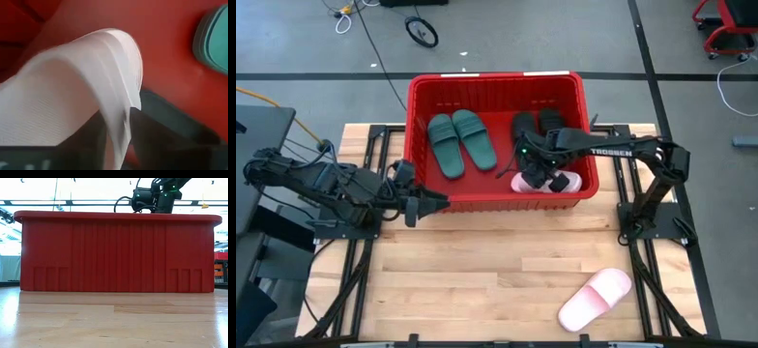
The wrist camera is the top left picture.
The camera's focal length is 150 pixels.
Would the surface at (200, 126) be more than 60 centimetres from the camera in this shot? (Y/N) N.
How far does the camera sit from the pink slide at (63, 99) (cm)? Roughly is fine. Looks like 15 centimetres.
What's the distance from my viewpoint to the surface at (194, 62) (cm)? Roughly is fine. About 23 centimetres from the camera.
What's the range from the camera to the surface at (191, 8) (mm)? It's about 210 millimetres away.
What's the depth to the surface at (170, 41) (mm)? It's roughly 213 millimetres from the lens.
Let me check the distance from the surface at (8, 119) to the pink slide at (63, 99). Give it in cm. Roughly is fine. roughly 6 centimetres
